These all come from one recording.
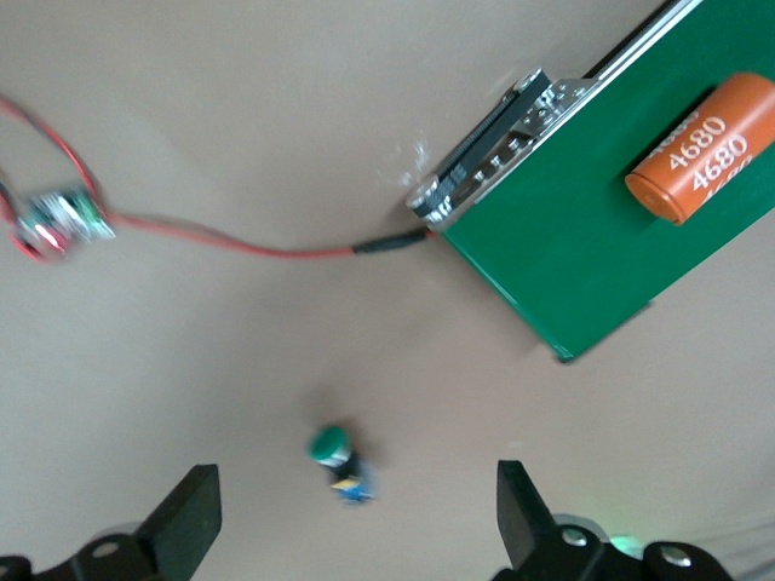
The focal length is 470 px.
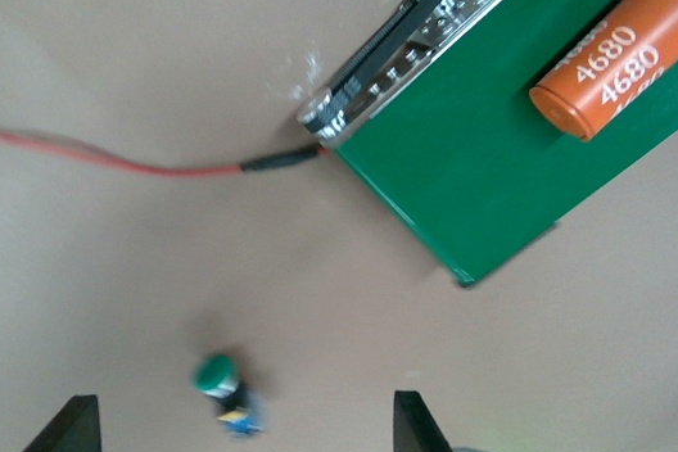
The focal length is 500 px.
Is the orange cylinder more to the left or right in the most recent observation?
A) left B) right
B
